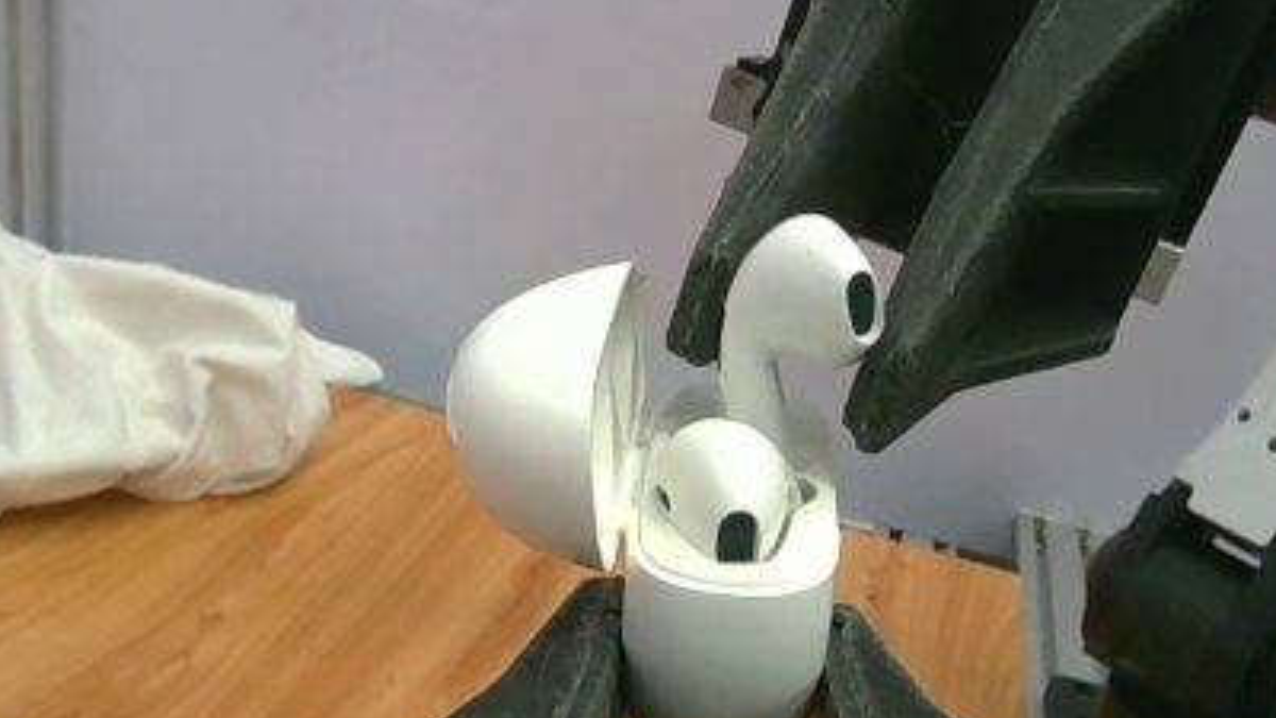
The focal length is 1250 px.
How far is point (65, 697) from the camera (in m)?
0.483
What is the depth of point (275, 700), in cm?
50.9
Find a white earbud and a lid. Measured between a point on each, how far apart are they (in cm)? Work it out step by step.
White earbud: pixel (722, 483), depth ≈ 11.4 cm
Lid: pixel (553, 371), depth ≈ 11.5 cm
Offset in the image plane ≈ 1.9 cm
Depth offset = 11.5 - 11.4 = 0.1 cm
Distance = √(offset in the image plane² + depth offset²) = √(1.9² + 0.1²) = 1.9 cm
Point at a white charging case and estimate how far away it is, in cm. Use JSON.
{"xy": [559, 435], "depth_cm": 11.3}
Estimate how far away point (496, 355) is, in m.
0.117
